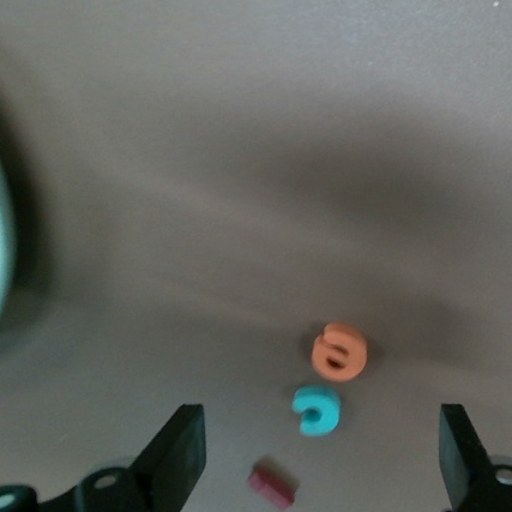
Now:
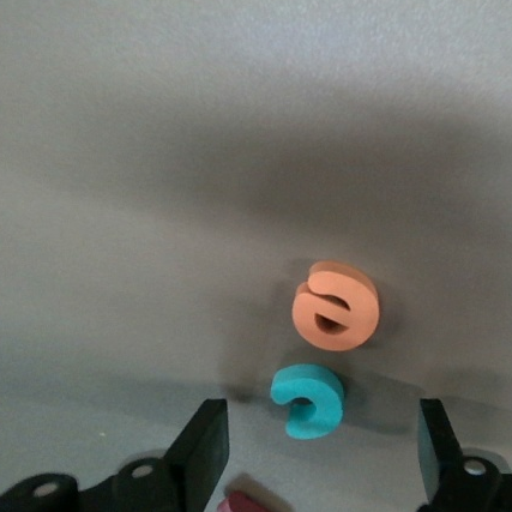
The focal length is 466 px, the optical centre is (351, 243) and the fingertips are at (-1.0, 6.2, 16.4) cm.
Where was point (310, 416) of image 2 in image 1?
[317, 421]
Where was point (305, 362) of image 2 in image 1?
[316, 384]
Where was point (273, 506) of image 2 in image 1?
[287, 479]
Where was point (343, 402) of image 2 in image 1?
[340, 410]
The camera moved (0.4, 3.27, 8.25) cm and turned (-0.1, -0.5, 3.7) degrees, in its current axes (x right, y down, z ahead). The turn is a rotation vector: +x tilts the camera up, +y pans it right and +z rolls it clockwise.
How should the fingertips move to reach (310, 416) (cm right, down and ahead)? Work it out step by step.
Match in image 1: (317, 421)
Lens distortion: small
With the camera's turn undone = (317, 421) rotated by (0.1, 0.5, -3.7) degrees = (333, 422)
Parallax in x = 333 - 310 = 23 px
Pixels from centre = 333 - 351 = -18 px
Depth = (focal length * move right - pixels from centre * move ahead) / parallax = (466 * 0.4 - (-18) * 8.25) / 23 = (186.4 - (-148.5)) / 23 = 334.9 / 23 = 14.6 cm
Right of the camera = (x - centre x) * depth / focal length = (310 - 351) * 14.6 / 466 = -1.3 cm
Down from the camera = (y - centre y) * depth / focal length = (416 - 243) * 14.6 / 466 = 5.4 cm
Offset = (right, down, depth) - fingertips = (-1.3, 5.4, 14.6) - (-1.0, 6.2, 16.4) = (-0.3, -0.8, -1.8) cm
Would the fingertips close on that exact spot? yes
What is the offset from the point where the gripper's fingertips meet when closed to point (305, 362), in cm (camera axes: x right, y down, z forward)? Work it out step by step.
Match in image 1: (316, 384)
Lens distortion: small
With the camera's turn undone = (316, 384) rotated by (0.1, 0.5, -3.7) degrees = (329, 385)
Parallax in x = 329 - 305 = 24 px
Pixels from centre = 329 - 351 = -22 px
Depth = (focal length * move right - pixels from centre * move ahead) / parallax = (466 * 0.4 - (-22) * 8.25) / 24 = (186.4 - (-181.5)) / 24 = 367.9 / 24 = 15.3 cm
Right of the camera = (x - centre x) * depth / focal length = (305 - 351) * 15.3 / 466 = -1.5 cm
Down from the camera = (y - centre y) * depth / focal length = (362 - 243) * 15.3 / 466 = 3.9 cm
Offset = (right, down, depth) - fingertips = (-1.5, 3.9, 15.3) - (-1.0, 6.2, 16.4) = (-0.5, -2.3, -1.1) cm
Would the fingertips close on that exact spot? no
